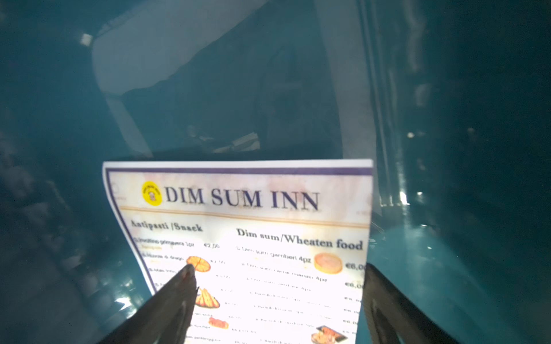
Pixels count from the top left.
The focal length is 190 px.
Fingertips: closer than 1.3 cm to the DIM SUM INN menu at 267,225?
no
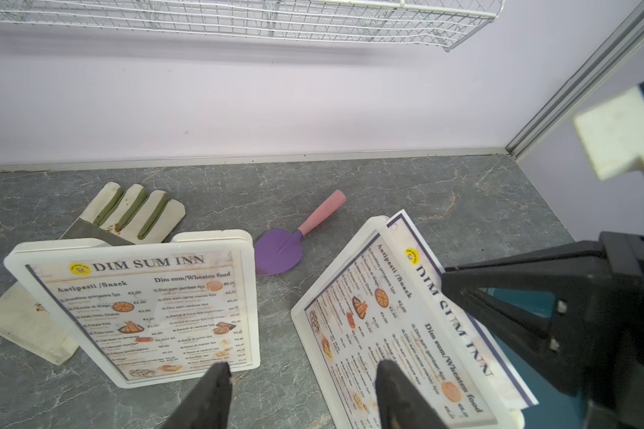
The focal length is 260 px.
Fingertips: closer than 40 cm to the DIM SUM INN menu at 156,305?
yes
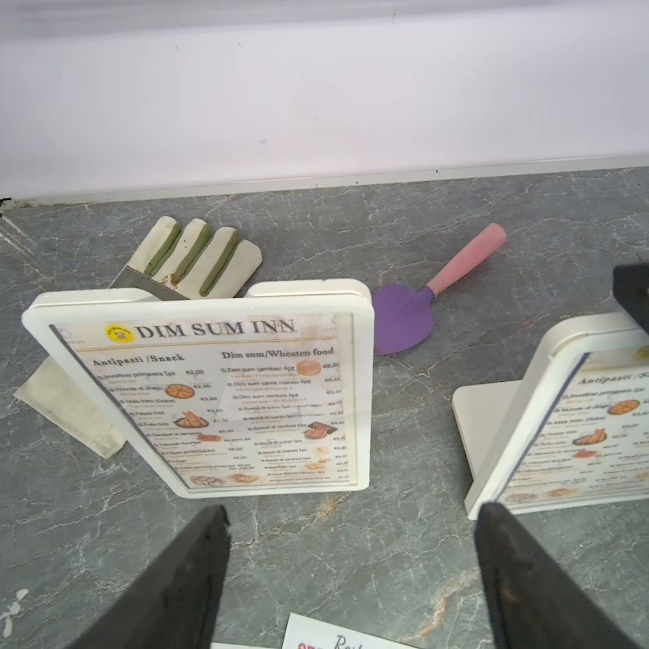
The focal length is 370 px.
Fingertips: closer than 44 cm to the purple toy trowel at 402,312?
yes
